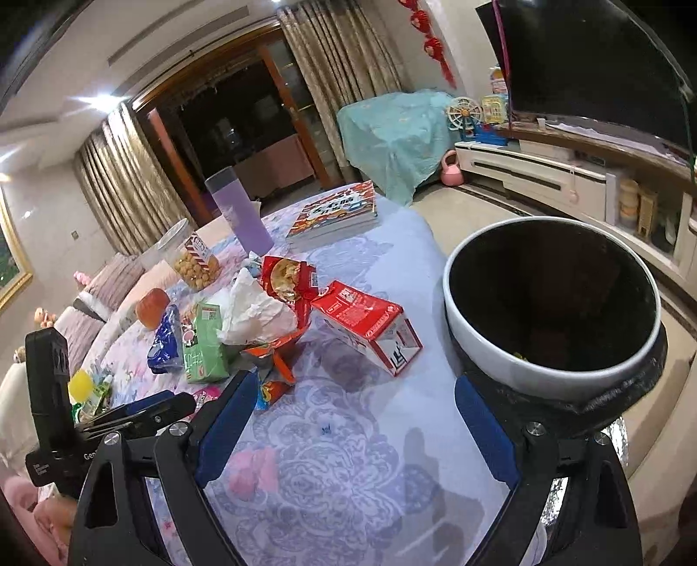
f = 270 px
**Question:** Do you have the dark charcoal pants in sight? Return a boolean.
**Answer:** False

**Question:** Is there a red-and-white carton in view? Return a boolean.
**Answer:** True

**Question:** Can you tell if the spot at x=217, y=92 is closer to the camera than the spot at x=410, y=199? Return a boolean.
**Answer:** False

